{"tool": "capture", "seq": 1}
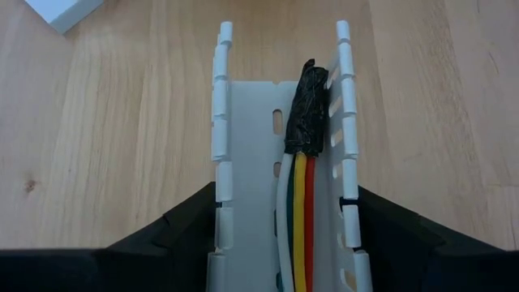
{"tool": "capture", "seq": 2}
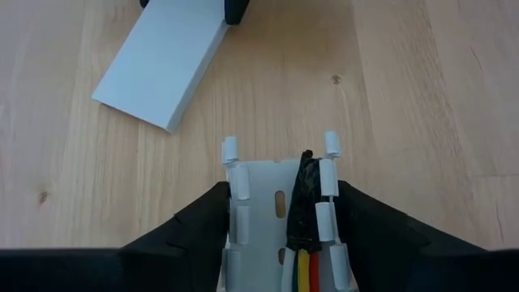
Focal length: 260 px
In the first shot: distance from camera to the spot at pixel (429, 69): 5.2 in
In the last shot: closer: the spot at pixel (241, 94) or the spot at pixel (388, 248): The spot at pixel (388, 248)
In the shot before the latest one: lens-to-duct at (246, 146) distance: 4.5 in
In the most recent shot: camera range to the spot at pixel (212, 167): 5.2 in
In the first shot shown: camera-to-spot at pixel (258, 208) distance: 4.2 in
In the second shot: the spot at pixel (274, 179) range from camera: 4.1 in
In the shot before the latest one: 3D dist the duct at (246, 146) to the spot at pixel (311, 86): 1.5 in
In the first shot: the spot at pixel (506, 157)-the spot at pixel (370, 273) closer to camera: The spot at pixel (370, 273)
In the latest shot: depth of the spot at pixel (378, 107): 5.3 in
